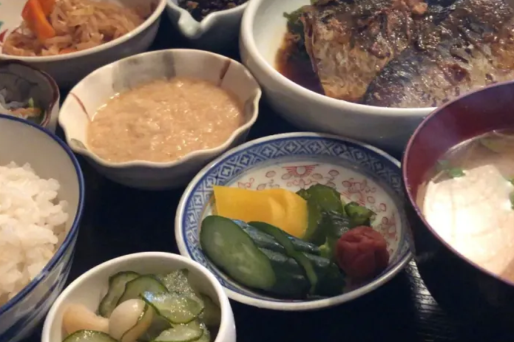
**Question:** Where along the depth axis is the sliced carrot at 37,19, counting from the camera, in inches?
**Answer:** roughly 20.3 in

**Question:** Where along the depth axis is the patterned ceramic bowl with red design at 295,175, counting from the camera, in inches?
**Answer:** roughly 16.5 in

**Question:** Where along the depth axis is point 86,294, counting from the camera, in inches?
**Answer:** roughly 13.6 in

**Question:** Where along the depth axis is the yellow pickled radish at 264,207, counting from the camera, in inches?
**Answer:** roughly 15.2 in

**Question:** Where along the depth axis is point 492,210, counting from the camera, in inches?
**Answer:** roughly 13.5 in

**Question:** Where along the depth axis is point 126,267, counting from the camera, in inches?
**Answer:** roughly 13.7 in

